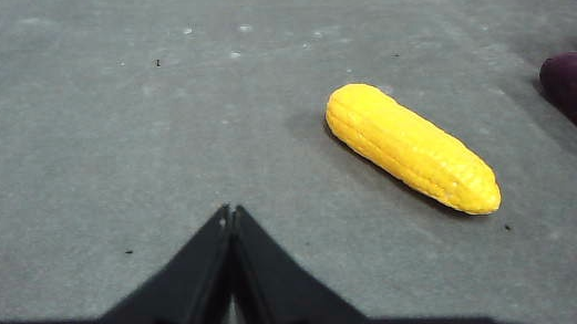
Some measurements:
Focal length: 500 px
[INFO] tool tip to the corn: 8.2 inches
